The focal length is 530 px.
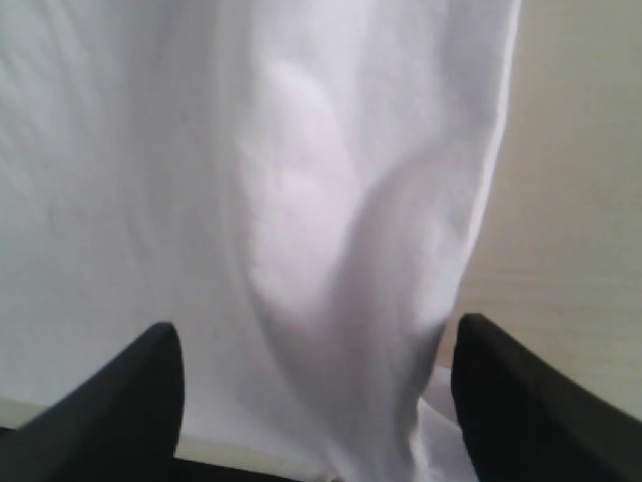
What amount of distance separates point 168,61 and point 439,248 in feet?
0.248

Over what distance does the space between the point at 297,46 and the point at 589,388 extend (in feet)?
0.389

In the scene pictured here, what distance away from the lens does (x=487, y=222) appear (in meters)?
0.126

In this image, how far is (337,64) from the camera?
4.07 inches

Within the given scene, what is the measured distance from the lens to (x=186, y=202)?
146 mm

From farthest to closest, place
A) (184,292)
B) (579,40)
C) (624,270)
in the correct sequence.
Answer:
(184,292), (624,270), (579,40)

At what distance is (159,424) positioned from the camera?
10.5cm

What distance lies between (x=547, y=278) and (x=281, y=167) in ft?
0.236

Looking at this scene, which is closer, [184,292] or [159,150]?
[159,150]

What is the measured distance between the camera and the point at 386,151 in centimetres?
10.9

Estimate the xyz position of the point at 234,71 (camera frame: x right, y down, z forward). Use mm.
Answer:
(-18, -35, 108)

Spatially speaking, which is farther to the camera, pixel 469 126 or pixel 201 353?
pixel 201 353

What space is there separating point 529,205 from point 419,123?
3.4cm

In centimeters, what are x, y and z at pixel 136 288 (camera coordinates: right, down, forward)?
(-6.0, 1.5, 17.1)

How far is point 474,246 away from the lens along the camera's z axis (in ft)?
0.427

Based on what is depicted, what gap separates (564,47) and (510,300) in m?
0.064

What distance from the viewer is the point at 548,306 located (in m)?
0.135

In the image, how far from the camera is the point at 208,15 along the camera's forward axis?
0.111 meters

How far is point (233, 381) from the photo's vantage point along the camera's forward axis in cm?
17.0

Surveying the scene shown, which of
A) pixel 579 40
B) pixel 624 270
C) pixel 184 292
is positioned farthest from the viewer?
pixel 184 292

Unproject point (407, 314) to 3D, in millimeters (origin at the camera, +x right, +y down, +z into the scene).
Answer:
(18, 15, 111)

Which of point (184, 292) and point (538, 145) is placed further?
point (184, 292)

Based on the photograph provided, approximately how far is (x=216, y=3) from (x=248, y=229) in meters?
0.048
